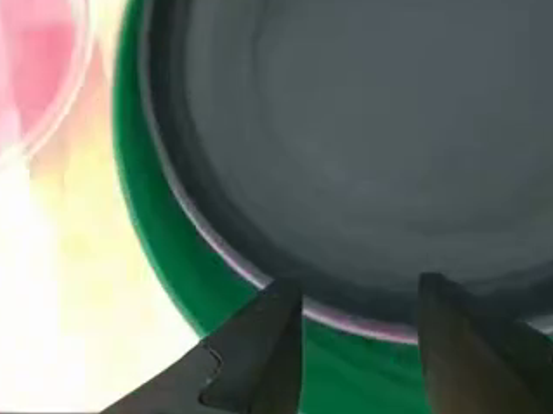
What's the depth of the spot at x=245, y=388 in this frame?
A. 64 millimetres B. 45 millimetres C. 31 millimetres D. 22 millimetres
A. 64 millimetres

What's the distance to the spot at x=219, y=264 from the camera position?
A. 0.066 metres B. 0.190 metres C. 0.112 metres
B. 0.190 metres

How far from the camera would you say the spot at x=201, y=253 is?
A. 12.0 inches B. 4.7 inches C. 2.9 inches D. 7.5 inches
D. 7.5 inches

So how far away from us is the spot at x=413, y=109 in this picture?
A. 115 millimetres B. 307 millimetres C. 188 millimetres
C. 188 millimetres

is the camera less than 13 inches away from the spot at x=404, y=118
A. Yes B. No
A. Yes

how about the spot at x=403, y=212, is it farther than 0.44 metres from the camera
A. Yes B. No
B. No

